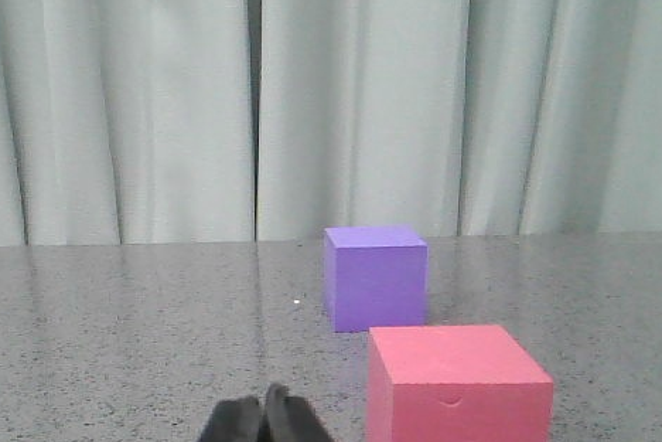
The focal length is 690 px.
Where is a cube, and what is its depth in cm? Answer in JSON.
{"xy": [459, 407], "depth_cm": 26.0}
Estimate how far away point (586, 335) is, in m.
0.459
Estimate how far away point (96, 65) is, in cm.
68.2
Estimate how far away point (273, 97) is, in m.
0.686
